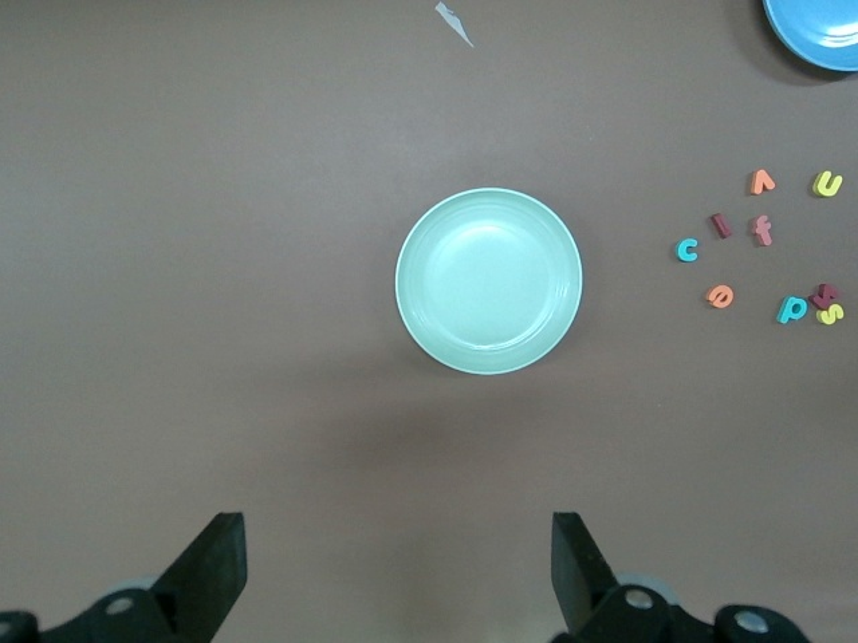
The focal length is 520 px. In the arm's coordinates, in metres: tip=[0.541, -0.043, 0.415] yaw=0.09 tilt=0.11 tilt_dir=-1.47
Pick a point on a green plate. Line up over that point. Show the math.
Green plate: pixel (489, 277)
Going straight down, the gripper lands at: (422, 309)
Error right in the image ~ 0.074 m
Error up in the image ~ 0.031 m
Image right, in the arm's axes = (cos(yaw), sin(yaw)) = (cos(0.09), sin(0.09)) = (0.996, 0.090)
Image up, in the arm's axes = (-sin(yaw), cos(yaw)) = (-0.090, 0.996)
Move = error right * image right + error up * image up = 0.074 * (0.996, 0.090) + 0.031 * (-0.090, 0.996) = (0.071, 0.038) m
Goal = tip + move = (0.541, -0.043) + (0.071, 0.038) = (0.612, -0.005) m
Length of the move = sqrt(0.071**2 + 0.038**2) = 0.081 m
Lined up to begin with (within 0.02 m)? 0.081 >= 0.02, so no
